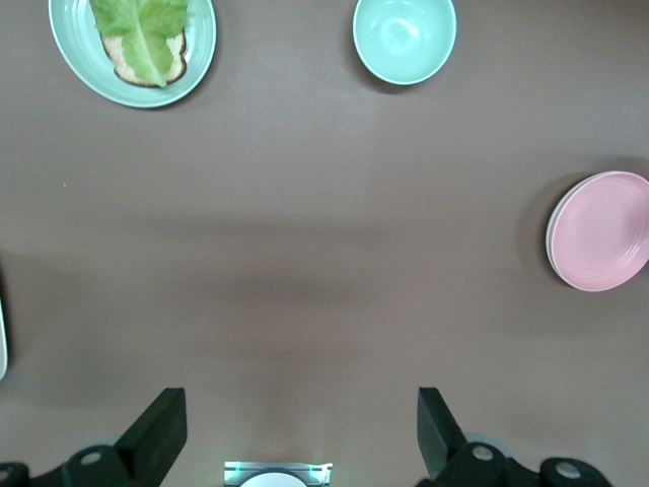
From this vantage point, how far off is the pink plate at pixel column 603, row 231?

64.8 cm

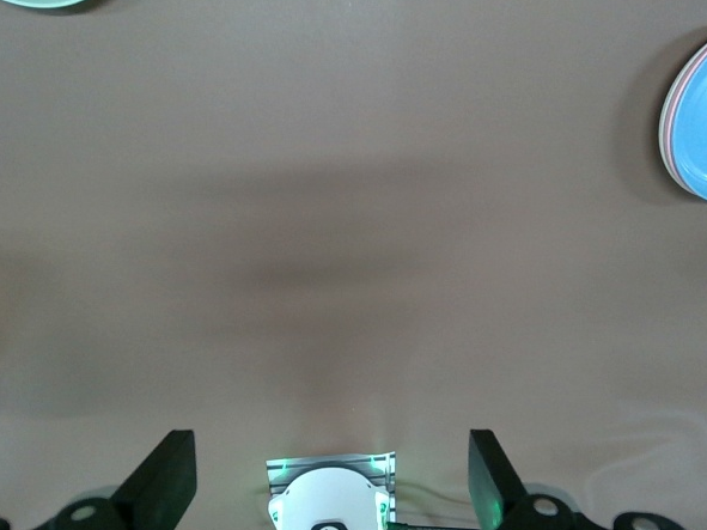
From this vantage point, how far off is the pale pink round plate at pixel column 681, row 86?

49.9 cm

